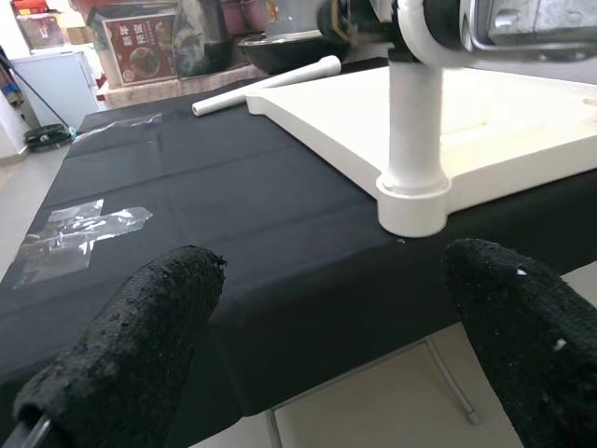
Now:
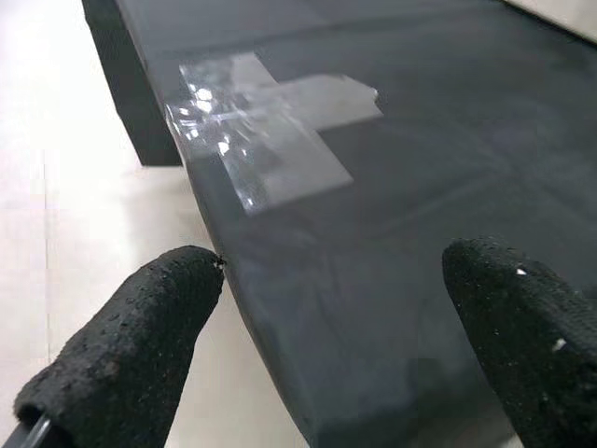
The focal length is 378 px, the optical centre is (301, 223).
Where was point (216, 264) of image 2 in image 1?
on the gripper
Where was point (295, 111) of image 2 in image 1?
[94, 231]
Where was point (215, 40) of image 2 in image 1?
[87, 195]
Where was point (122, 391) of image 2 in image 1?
on the gripper
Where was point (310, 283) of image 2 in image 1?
[11, 316]
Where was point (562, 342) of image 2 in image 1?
on the gripper
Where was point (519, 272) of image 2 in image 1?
on the gripper
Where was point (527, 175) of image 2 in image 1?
hidden
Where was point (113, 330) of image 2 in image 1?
on the gripper
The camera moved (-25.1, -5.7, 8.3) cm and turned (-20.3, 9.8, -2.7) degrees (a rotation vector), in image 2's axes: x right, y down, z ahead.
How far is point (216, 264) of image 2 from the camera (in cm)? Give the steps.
Match in image 1: it moves with the camera, so can't triangulate
Estimated depth: about 10.4 cm
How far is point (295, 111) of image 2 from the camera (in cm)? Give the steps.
Match in image 1: (94, 231)
Lens distortion: small
Without the rotation = (94, 231) rotated by (20.3, -9.8, 2.7) degrees = (-15, 70)
Parallax in x = -15 - 295 = -310 px
Pixels from centre = -15 - 301 = -316 px
Depth = (focal length * move right - pixels from centre * move ahead) / parallax = (378 * (-25.1) - (-316) * 8.3) / (-310) = (-9487.8 - (-2622.8)) / (-310) = -6865 / (-310) = 22.1 cm
